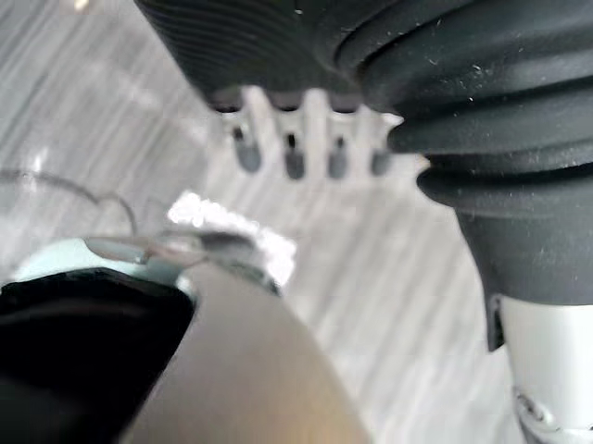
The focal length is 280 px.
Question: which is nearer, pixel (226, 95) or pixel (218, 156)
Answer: Closer: pixel (226, 95)

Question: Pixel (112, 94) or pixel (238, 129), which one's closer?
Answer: The closer one is pixel (238, 129).

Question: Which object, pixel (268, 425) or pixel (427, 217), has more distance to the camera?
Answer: Pixel (427, 217) is the more distant one.

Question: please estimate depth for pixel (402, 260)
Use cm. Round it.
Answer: Roughly 69 cm.

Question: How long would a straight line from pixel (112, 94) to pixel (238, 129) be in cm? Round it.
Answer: Close to 55 cm.

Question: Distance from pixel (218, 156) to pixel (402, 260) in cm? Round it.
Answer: 49 cm

